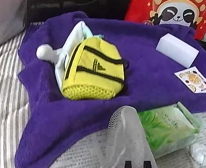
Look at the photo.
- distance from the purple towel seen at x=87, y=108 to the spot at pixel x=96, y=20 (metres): 0.215
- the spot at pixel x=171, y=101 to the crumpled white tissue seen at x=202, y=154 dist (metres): 0.078
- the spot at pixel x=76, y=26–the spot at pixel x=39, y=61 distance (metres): 0.088
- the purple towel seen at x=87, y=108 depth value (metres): 0.175
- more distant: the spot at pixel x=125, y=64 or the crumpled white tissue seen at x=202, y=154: spot at pixel x=125, y=64
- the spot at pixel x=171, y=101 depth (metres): 0.211
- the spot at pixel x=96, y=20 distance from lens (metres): 0.332
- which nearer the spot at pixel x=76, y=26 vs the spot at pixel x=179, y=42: spot at pixel x=76, y=26
